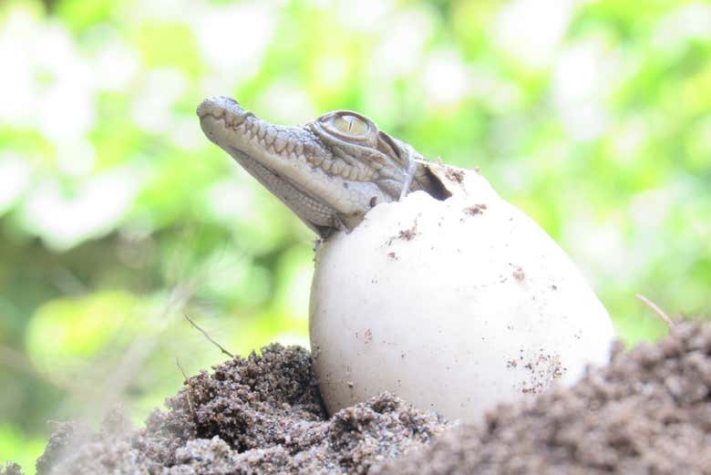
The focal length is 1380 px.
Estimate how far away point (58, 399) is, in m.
0.22
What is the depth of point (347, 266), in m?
0.27
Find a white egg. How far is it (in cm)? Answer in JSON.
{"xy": [449, 304], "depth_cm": 26.2}
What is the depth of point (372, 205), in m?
0.28
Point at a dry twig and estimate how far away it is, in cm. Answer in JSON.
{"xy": [189, 388], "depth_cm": 26.9}
